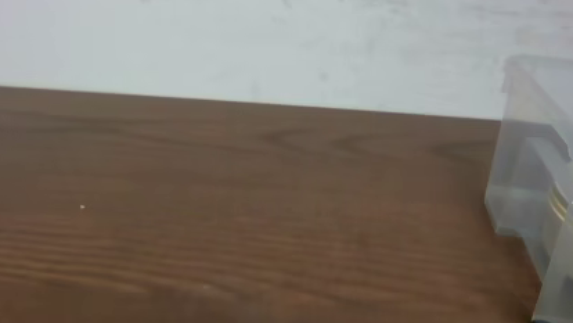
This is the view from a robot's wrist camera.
Along the viewing direction, how far away is the spot at pixel (46, 223) in cm? Format: JSON
Answer: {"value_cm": 37.8}
Along the viewing direction, how far away is the spot at pixel (328, 33) in cm? Format: JSON
Answer: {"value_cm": 56.6}
Along the viewing direction, how far away is the spot at pixel (129, 45) in cm? Format: JSON
Answer: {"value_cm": 58.5}
Along the viewing direction, how far away is the spot at pixel (478, 64) in cm? Format: JSON
Answer: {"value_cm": 57.6}
Along the viewing direction, how far away is the spot at pixel (403, 112) in cm? Format: JSON
Answer: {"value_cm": 61.4}
Along the viewing direction, how far away is the spot at pixel (417, 110) in cm? Format: JSON
Answer: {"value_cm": 61.2}
